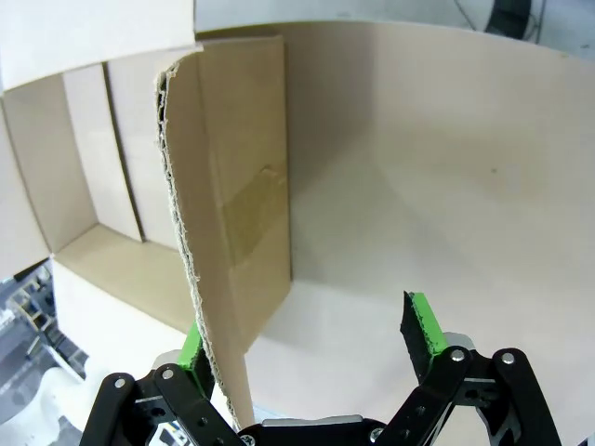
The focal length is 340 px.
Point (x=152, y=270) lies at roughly 38.4 centimetres from the camera.
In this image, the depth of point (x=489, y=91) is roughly 19.3 centimetres.
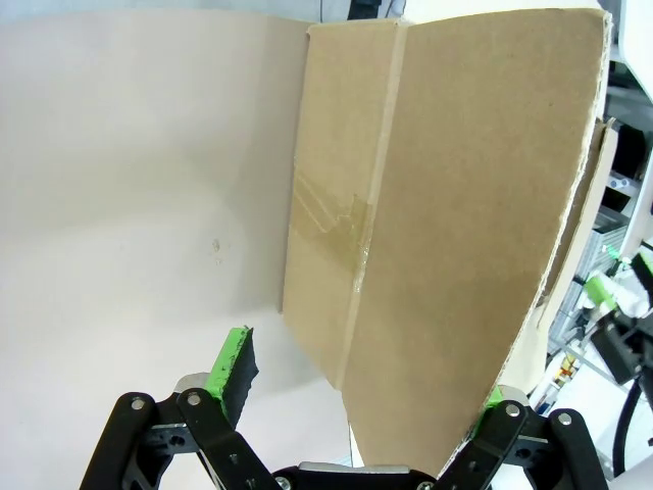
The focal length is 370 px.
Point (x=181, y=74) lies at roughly 20.9 centimetres from the camera.
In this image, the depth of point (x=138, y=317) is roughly 26.7 centimetres.
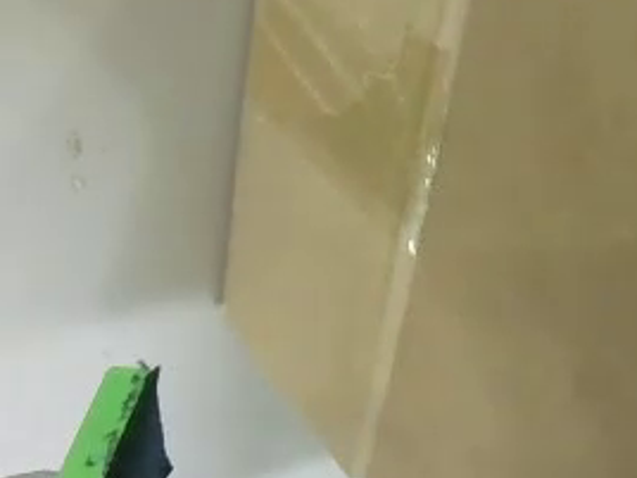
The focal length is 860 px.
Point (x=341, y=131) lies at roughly 24.1 centimetres from the camera.
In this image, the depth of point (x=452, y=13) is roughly 18.5 centimetres.
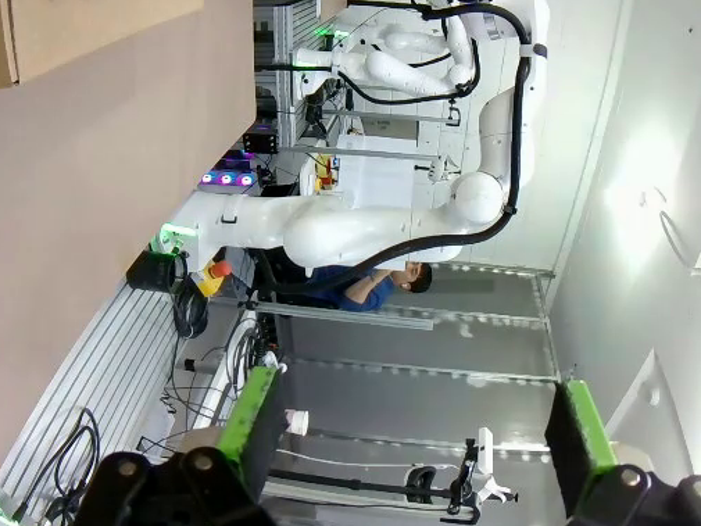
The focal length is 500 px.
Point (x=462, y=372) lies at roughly 319.3 centimetres from the camera.
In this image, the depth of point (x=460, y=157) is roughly 320.3 centimetres.
